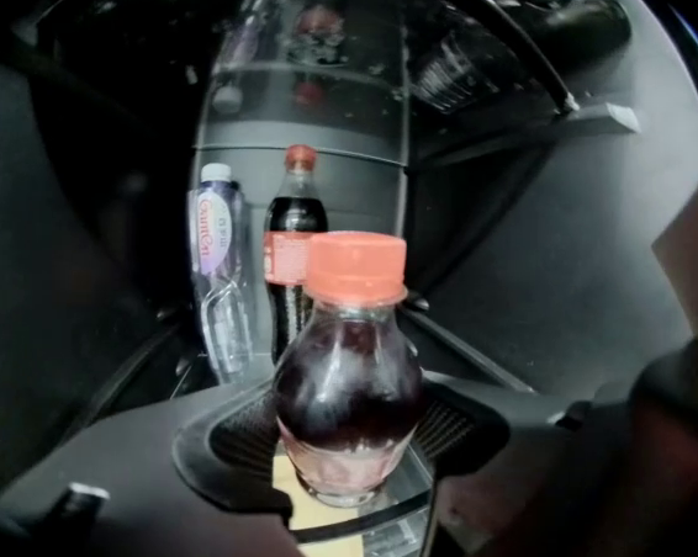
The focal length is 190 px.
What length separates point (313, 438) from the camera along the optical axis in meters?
0.07

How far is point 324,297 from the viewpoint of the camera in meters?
0.07

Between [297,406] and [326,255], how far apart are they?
0.07 m

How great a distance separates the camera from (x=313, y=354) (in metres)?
0.08

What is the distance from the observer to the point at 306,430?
0.07 meters

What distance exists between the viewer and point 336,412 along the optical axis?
0.230ft

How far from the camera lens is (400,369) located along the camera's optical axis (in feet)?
0.25

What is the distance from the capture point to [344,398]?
71 millimetres

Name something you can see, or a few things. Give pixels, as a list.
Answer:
- glass shelf (359,516)
- cola bottle (289,264)
- clear water bottle (217,276)

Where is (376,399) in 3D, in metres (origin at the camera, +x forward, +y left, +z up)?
(0.071, -0.012, -0.053)

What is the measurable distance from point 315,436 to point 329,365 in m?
0.04

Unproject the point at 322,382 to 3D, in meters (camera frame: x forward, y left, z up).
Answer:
(0.072, 0.011, -0.044)

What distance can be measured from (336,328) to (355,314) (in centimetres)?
1.1

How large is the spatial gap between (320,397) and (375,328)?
0.04 metres

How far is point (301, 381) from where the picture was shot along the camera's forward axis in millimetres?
76
